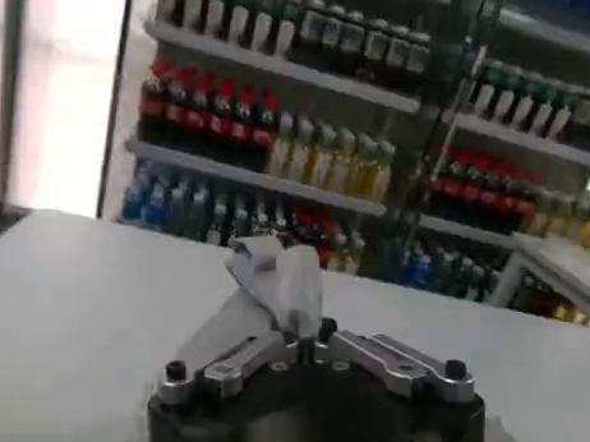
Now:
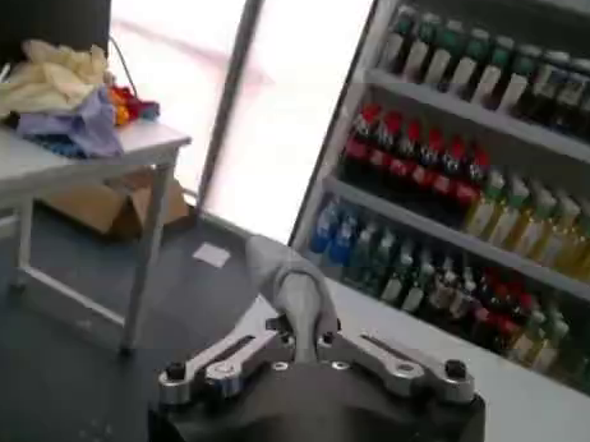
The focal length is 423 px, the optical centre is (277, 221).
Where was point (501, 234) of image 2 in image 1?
[298, 170]
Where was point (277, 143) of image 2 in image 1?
[79, 117]
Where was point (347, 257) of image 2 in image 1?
[164, 217]
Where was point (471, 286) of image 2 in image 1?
[283, 223]
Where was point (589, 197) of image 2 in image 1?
[364, 127]
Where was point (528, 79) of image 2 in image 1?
[295, 25]
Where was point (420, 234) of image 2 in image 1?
[228, 182]
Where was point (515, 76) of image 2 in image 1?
[283, 22]
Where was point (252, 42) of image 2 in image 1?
[25, 5]
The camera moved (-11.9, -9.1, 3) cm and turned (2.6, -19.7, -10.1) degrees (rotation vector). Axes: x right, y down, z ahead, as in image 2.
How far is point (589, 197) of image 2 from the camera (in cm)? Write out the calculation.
Same point in image 1: (364, 127)
Lens distortion: small
Corrected for the turn = (364, 127) rotated by (-2.6, 19.7, 10.1) degrees = (549, 167)
Shift in x = 549 - 589 = -40 px
Pixels from centre = 549 - 277 = 272 px
Depth = (focal length * move right - pixels from centre * move ahead) / shift = (423 * (-11.9) - 272 * 3) / (-40) = (-5033.7 - 816) / (-40) = -5849.7 / (-40) = 146.2 cm
